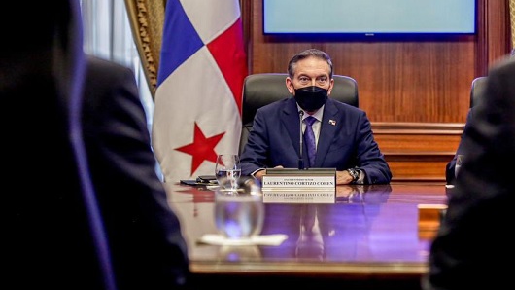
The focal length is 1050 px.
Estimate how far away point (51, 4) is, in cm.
211.3
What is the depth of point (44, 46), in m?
2.120
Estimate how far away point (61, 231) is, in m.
2.185
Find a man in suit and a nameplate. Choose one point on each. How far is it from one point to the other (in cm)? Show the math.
Man in suit: pixel (498, 190), depth: about 236.3 cm
Nameplate: pixel (299, 179), depth: about 421.5 cm
Difference in the image plane: about 46.0 cm
Depth difference = 421.5 - 236.3 = 185.2 cm
Distance = sqrt(difference in the image plane^2 + depth difference^2) = sqrt(46.0^2 + 185.2^2) = 190.8 cm
